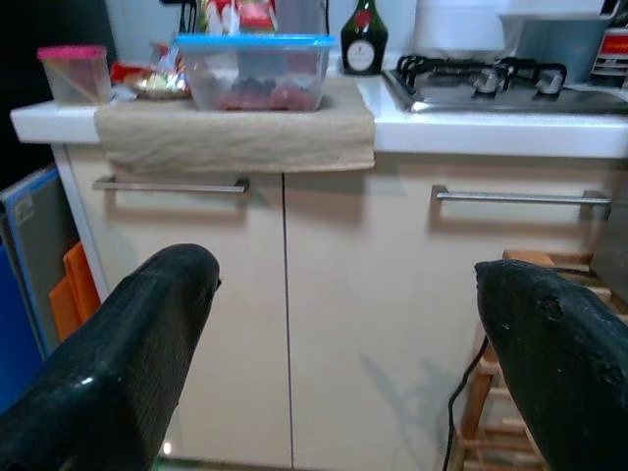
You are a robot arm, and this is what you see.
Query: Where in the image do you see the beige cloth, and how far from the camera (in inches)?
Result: x=235, y=137, 18.2in
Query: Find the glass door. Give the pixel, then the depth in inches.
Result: not in frame
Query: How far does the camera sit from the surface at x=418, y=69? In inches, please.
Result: 26.9
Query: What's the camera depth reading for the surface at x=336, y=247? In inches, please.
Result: 21.4
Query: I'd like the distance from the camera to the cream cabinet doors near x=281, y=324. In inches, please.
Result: 24.4
